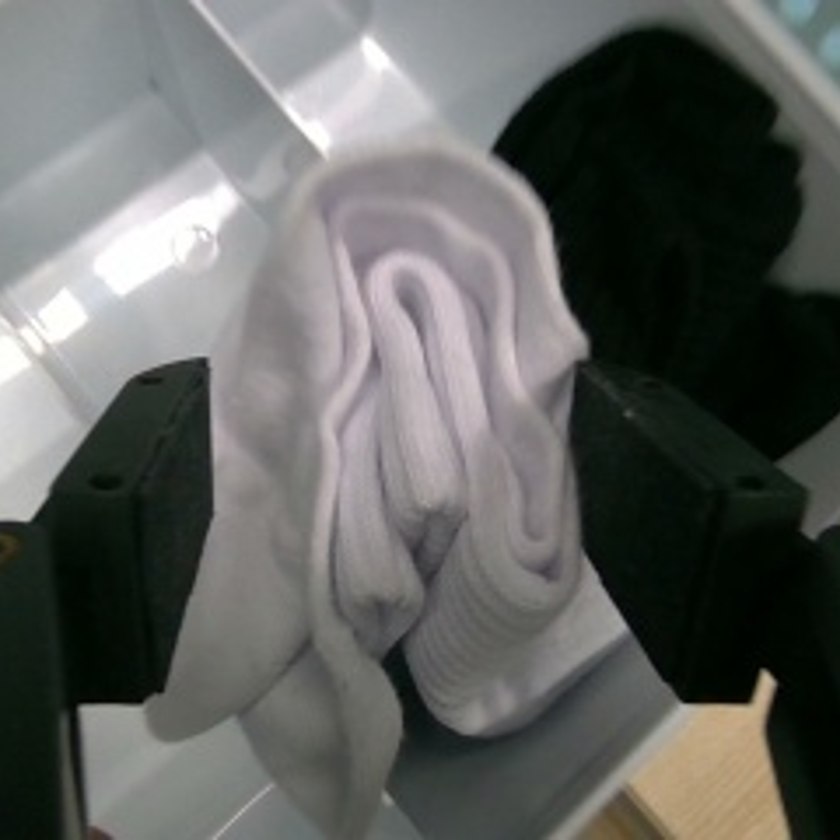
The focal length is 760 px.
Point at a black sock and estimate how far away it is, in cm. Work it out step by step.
Location: (687, 194)
Endpoints: (590, 54), (799, 442)
Apparent size = √((799 - 590)² + (442 - 54)²) = 441 px
Real size ≈ 7.6 cm
Distance = focal length × real size / apparent size = 760 × 7.6 / 441 = 13.1 cm
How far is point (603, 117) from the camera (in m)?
0.13
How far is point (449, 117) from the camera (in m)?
0.19
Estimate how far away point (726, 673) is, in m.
0.07
